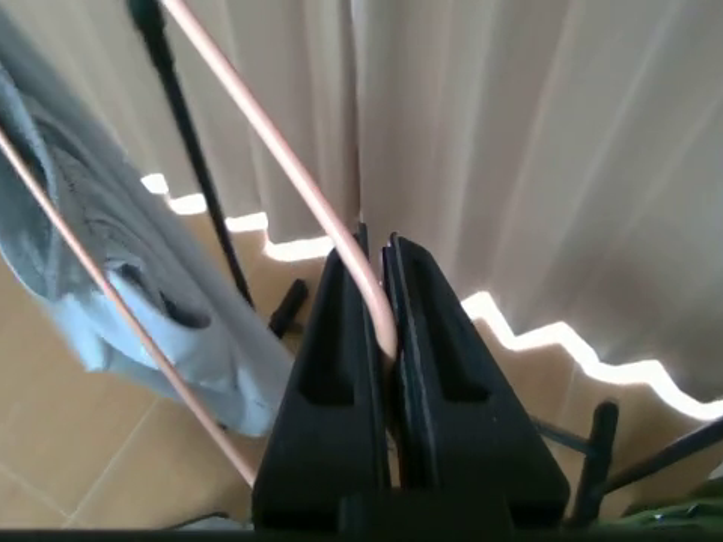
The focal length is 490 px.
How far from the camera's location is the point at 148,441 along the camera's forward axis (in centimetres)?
102.4

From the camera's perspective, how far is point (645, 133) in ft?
2.232

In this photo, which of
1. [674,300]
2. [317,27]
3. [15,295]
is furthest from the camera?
[15,295]

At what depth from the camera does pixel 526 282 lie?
106.5cm

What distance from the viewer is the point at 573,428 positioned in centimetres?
99.1

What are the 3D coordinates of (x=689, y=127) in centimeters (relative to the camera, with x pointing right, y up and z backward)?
(42.6, 18.8, -64.8)

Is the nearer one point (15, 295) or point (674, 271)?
point (674, 271)

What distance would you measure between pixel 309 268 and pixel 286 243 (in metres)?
0.087

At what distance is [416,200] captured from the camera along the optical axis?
96.2 centimetres

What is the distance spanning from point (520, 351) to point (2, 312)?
125.9 cm

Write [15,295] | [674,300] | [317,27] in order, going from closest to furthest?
[317,27]
[674,300]
[15,295]

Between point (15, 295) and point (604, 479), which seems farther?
point (15, 295)

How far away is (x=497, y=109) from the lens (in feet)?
2.355

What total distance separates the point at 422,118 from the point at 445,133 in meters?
0.049

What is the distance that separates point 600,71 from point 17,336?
1.328m

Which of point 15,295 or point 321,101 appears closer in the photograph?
point 321,101

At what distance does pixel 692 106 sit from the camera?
2.050 feet

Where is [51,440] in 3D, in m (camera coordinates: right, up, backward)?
(-0.681, -0.372, -1.030)

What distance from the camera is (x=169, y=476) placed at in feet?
3.237

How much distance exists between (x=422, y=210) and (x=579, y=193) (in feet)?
0.954

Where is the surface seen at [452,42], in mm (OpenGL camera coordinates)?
(124, 313, -674)

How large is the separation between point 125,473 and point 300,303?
1.707 feet

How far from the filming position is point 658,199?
76.2cm
